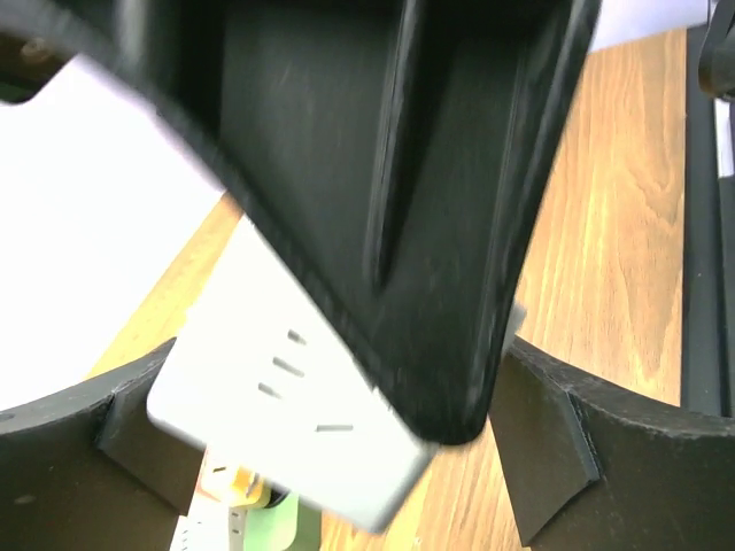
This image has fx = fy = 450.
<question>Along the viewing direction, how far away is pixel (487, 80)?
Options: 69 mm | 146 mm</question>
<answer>69 mm</answer>
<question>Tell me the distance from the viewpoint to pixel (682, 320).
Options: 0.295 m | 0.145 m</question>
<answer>0.295 m</answer>
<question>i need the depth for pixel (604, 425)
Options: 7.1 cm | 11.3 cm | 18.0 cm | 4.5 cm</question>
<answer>7.1 cm</answer>
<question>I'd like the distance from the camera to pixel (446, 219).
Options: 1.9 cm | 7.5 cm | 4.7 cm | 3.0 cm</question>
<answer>7.5 cm</answer>
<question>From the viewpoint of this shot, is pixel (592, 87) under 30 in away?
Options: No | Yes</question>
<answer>Yes</answer>
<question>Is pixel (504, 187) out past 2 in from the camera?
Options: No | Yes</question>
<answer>Yes</answer>
